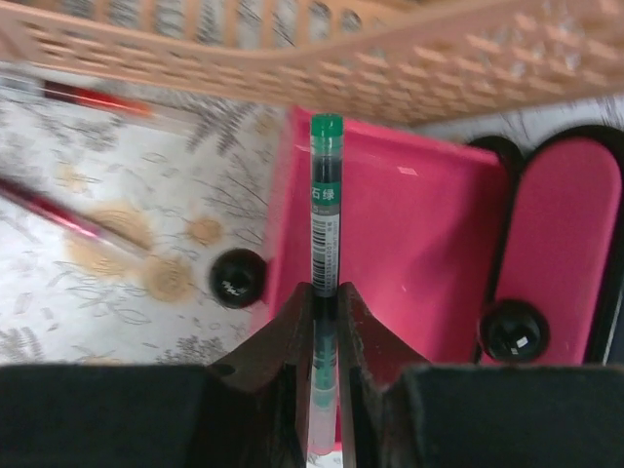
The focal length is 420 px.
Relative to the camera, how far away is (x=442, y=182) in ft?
0.834

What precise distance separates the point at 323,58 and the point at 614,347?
0.543 ft

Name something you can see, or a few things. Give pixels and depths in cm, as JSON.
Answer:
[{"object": "open pink case", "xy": [399, 245], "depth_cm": 25.5}, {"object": "green pen", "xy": [324, 205], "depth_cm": 12.6}]

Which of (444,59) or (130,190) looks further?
(130,190)

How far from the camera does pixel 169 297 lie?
0.275 meters

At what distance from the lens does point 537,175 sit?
19.9 cm

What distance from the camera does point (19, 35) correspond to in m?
0.182

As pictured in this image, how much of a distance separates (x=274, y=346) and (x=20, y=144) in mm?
223

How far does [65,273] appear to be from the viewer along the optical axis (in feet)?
0.823

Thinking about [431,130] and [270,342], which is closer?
[270,342]

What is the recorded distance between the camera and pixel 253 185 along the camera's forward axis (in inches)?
11.29

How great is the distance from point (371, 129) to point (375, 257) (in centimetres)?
7.9

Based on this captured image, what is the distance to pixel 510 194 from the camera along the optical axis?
214 mm

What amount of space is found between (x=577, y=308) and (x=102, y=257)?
0.253 metres

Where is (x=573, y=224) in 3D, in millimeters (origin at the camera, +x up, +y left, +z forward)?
(4, -114, 179)

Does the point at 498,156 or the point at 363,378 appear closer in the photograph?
the point at 363,378

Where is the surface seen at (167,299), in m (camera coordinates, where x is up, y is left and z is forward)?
(-0.042, 0.093, 0.275)

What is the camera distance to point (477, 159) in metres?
0.229
